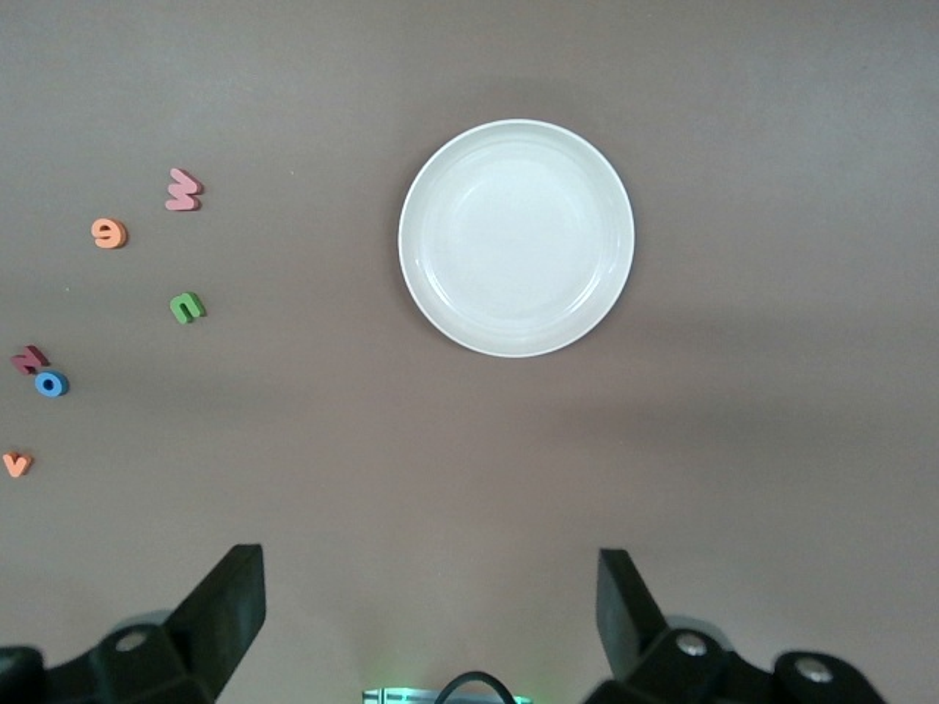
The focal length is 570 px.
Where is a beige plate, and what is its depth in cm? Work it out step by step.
Position in the image: (517, 236)
Edges: (516, 119), (516, 358)
Size in pixels = 358 − 119 = 239 px
Real size ≈ 20.0 cm
Depth = focal length × real size / size in pixels = 570 × 20.0 / 239 = 47.7 cm
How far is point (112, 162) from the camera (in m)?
0.486
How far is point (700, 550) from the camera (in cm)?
58.7
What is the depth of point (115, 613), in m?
0.626
